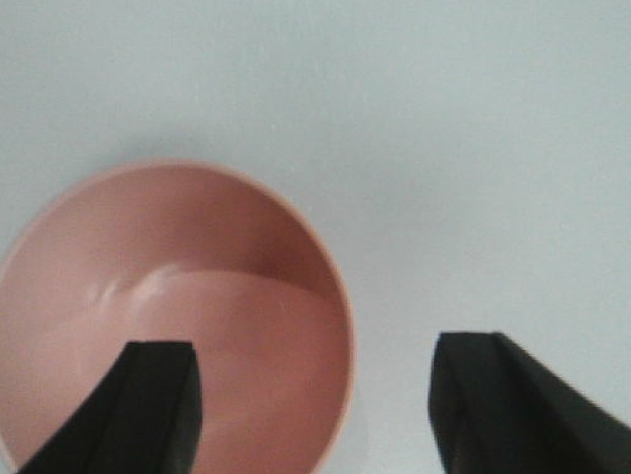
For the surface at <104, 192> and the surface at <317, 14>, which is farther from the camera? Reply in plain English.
It would be the surface at <317, 14>.

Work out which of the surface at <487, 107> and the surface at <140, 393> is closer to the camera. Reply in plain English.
The surface at <140, 393> is nearer.

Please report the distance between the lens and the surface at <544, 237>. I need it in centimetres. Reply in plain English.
Around 27.8 cm.

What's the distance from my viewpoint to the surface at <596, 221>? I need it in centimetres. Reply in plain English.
That's 27.8 cm.

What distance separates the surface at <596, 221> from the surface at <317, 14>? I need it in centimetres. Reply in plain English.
About 16.0 cm, straight-line.

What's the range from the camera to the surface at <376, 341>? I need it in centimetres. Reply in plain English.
Depth: 27.4 cm.

